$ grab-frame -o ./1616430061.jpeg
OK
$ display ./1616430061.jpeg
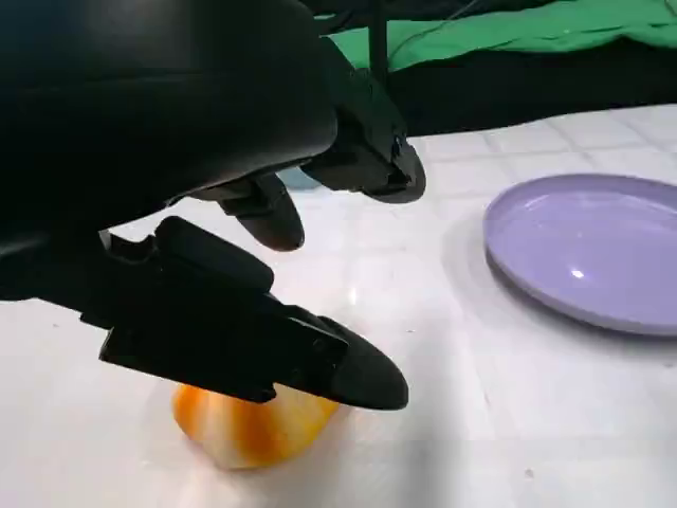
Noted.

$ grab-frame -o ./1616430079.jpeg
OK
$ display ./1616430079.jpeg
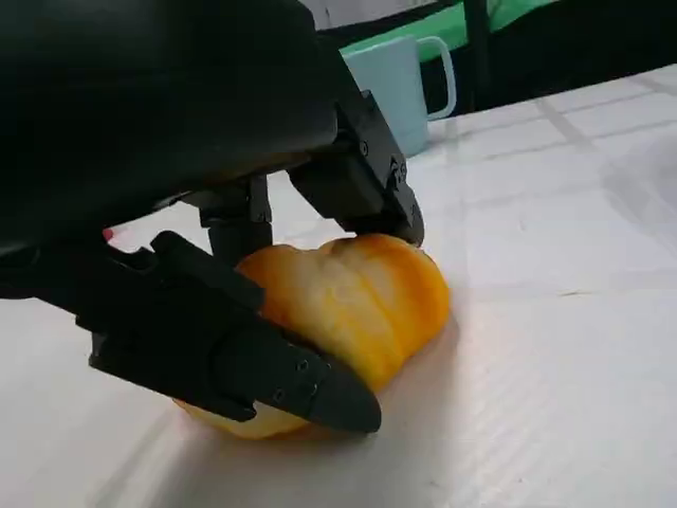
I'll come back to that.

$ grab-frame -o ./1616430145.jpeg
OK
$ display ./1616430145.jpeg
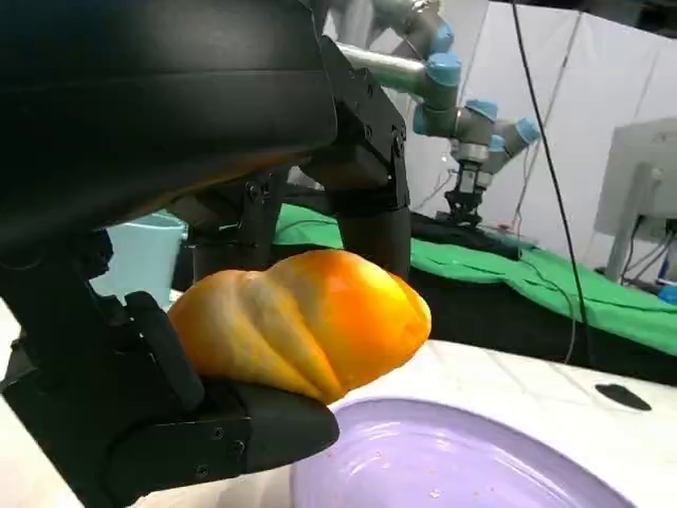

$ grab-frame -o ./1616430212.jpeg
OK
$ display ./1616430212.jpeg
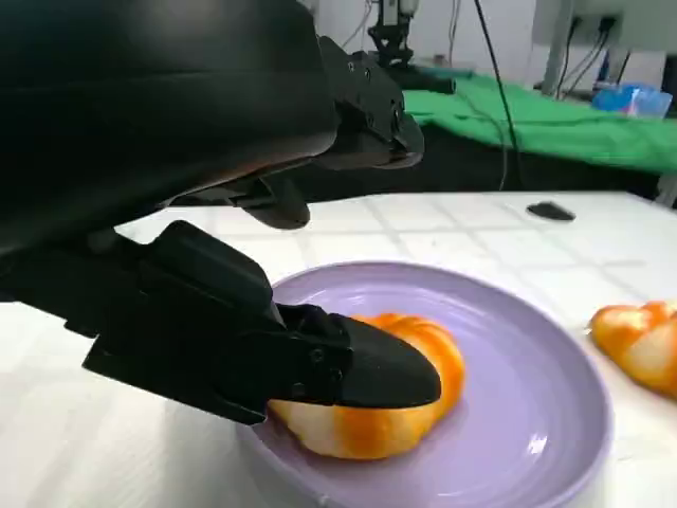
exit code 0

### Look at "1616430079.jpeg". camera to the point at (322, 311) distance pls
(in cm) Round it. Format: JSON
{"estimate_cm": 12}

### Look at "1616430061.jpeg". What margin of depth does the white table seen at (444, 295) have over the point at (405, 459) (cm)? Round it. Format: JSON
{"estimate_cm": 10}

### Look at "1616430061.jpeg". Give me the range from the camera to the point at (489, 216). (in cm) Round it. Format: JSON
{"estimate_cm": 35}

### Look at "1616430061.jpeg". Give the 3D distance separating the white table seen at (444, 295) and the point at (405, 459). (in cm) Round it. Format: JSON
{"estimate_cm": 13}

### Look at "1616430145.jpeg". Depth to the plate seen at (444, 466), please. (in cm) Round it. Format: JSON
{"estimate_cm": 26}

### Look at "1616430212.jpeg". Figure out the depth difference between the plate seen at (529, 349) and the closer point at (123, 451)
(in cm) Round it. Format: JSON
{"estimate_cm": 7}

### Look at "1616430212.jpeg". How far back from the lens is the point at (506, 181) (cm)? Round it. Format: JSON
{"estimate_cm": 58}

